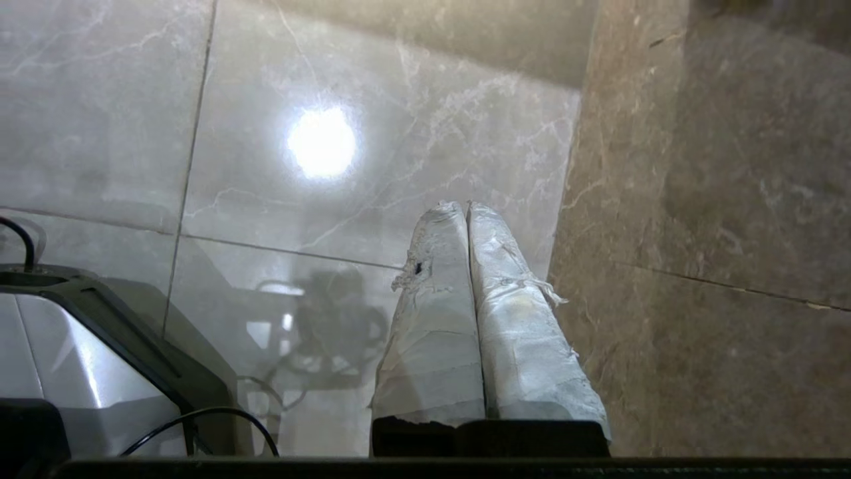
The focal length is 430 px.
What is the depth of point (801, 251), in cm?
35.8
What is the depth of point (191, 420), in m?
0.421
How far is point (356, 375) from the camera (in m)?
0.665
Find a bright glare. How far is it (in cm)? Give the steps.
Position in the image: (320, 142)
Endpoints: (306, 112), (339, 174)
Size in pixels = sqrt((339 - 306)^2 + (174 - 112)^2) = 70 px
True size: about 9.9 cm
Distance = focal length * true size / size in pixels = 430 * 9.9 / 70 = 60.8 cm
